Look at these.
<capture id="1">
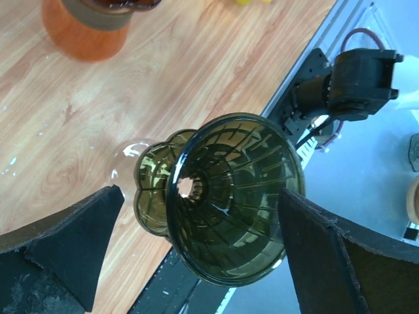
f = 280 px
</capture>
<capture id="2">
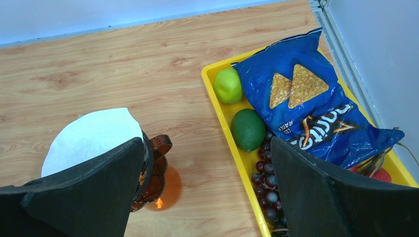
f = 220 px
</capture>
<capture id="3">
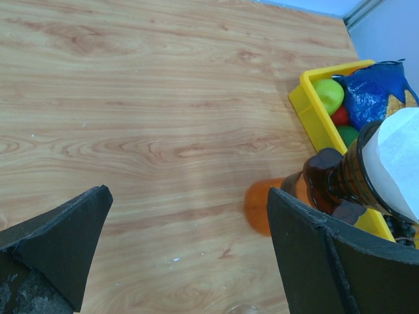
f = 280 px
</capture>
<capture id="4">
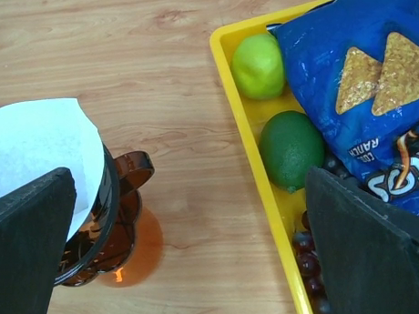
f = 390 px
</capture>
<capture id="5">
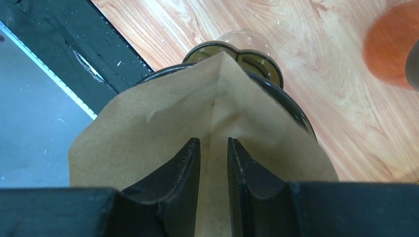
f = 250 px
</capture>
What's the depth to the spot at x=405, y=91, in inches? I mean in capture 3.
20.9 inches.
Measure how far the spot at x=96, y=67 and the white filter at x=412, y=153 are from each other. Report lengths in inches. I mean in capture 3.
15.8 inches.
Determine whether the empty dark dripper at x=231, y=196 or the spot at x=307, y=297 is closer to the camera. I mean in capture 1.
The spot at x=307, y=297.
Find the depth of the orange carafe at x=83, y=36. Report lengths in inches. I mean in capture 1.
10.6 inches.
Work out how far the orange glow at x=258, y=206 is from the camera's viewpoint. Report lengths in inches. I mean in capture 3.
16.7 inches.
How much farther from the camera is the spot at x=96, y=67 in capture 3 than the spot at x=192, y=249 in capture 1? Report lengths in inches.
9.6 inches.
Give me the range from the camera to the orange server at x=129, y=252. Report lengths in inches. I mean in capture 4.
11.6 inches.
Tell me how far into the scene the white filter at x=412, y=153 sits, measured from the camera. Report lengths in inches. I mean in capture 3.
10.5 inches.
